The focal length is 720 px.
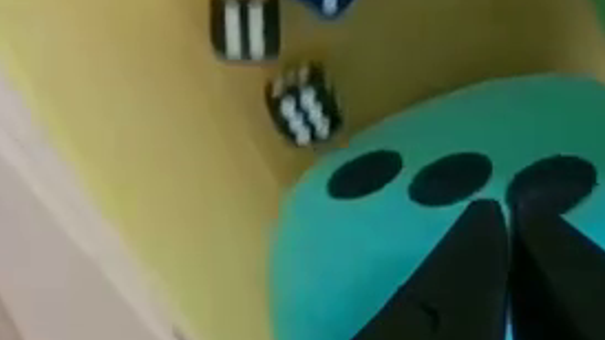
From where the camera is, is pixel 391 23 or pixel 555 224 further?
pixel 391 23

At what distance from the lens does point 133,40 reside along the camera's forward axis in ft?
0.550

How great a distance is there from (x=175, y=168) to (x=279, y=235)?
42mm

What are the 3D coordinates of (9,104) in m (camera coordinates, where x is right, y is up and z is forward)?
(-0.063, 0.015, 0.174)

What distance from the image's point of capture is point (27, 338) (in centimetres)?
20.5

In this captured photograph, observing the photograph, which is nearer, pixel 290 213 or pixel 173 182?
pixel 290 213

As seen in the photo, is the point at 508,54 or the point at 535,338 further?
the point at 508,54

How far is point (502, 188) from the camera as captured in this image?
0.119 meters

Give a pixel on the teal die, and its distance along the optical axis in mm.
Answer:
[411,237], 121 mm

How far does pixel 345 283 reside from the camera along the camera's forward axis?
12.4cm

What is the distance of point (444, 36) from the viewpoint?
167mm

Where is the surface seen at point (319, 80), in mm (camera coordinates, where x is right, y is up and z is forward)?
(4, 21, 169)

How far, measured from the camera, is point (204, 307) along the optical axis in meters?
0.202

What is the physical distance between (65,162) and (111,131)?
13 millimetres

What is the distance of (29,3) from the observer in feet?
0.537

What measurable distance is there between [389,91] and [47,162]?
81 mm

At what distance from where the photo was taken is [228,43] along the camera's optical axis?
0.531 ft
